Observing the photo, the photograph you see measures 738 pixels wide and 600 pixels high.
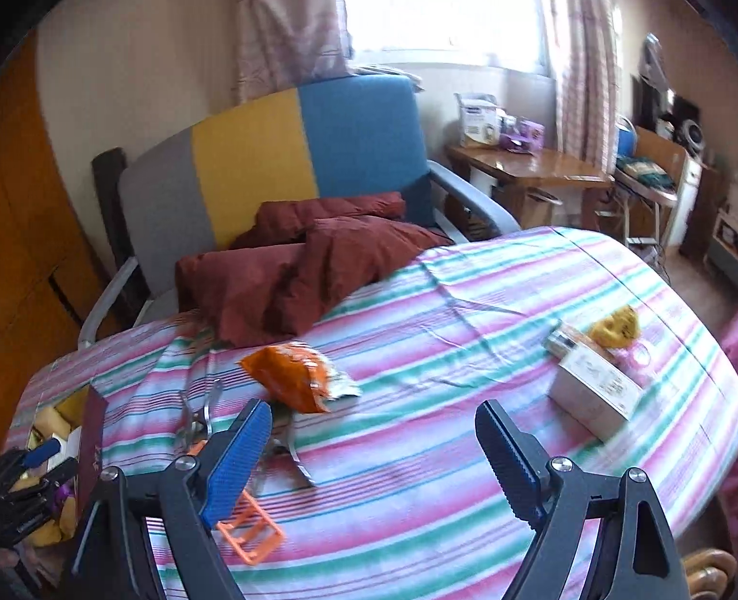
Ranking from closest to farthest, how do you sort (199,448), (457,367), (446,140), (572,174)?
(199,448)
(457,367)
(572,174)
(446,140)

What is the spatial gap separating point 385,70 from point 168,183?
0.863 metres

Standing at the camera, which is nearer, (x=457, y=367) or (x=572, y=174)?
(x=457, y=367)

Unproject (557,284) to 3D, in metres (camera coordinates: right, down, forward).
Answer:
(0.308, -0.031, 0.414)

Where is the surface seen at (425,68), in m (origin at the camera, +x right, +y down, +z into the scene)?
(0.229, -0.974, 0.939)

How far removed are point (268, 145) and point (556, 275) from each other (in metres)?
0.871

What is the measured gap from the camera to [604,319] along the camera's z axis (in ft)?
0.958

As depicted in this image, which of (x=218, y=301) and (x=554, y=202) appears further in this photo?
(x=554, y=202)

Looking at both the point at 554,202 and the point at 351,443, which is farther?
the point at 554,202

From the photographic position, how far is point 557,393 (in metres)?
0.263

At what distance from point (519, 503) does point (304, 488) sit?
24.3 cm

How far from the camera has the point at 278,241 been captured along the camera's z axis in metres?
0.695

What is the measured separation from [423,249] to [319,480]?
418mm

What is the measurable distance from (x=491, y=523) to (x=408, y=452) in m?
0.110

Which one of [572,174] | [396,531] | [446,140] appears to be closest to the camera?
[396,531]

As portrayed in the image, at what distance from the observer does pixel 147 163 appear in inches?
30.21

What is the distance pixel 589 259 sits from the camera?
0.454 metres

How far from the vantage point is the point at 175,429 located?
307mm

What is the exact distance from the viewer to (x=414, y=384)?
322mm

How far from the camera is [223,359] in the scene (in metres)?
0.380

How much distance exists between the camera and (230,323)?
0.381m

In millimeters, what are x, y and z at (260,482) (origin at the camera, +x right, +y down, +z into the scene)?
(-111, 183, 244)

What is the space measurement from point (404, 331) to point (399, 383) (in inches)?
3.22
